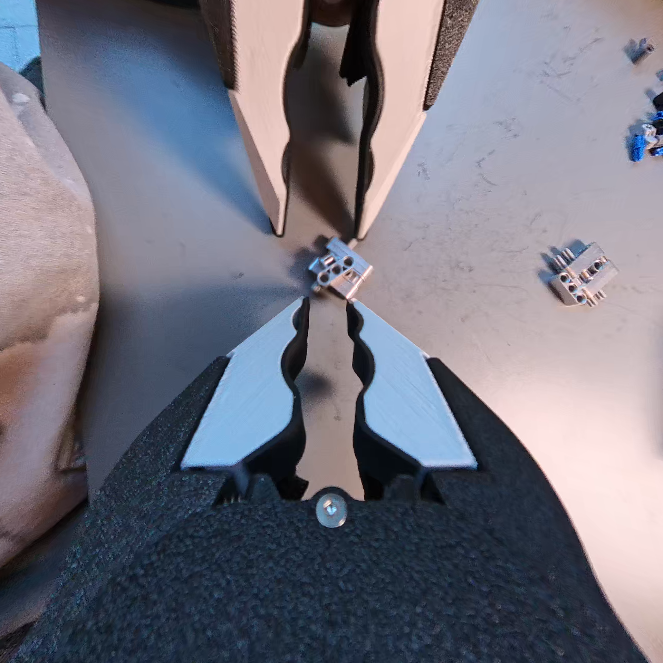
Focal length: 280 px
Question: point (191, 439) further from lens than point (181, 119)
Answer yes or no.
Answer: No.

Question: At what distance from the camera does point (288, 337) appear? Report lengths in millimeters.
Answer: Its depth is about 105 millimeters.

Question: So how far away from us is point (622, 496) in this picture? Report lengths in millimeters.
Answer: About 172 millimeters from the camera.

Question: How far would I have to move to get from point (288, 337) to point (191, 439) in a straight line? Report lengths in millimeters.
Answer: roughly 47 millimeters

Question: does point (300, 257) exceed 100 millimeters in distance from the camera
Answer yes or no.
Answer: Yes.

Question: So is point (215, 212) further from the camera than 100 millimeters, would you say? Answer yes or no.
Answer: Yes.

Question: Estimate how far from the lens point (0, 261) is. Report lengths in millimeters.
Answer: Close to 105 millimeters.

